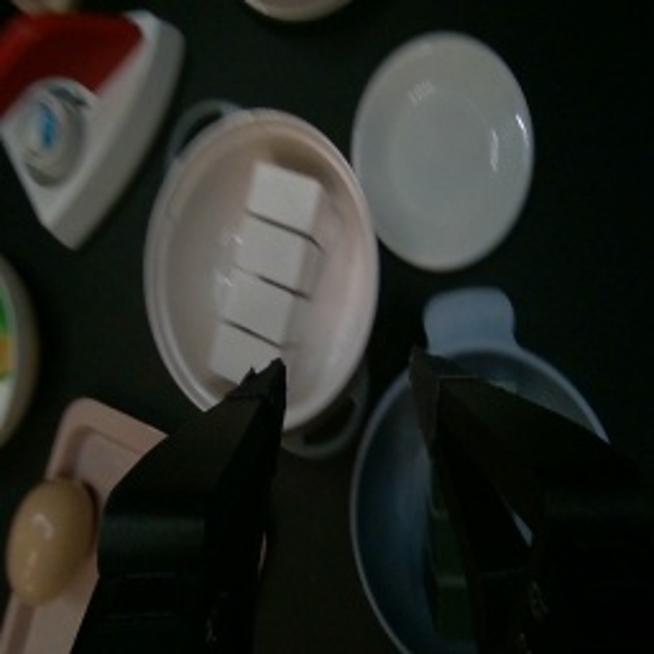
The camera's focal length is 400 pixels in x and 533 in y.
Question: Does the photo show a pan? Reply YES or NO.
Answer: YES

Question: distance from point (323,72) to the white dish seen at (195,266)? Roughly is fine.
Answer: roughly 131 mm

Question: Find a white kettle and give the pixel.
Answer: can't see any white kettle

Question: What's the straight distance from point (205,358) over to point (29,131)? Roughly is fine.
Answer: roughly 174 mm

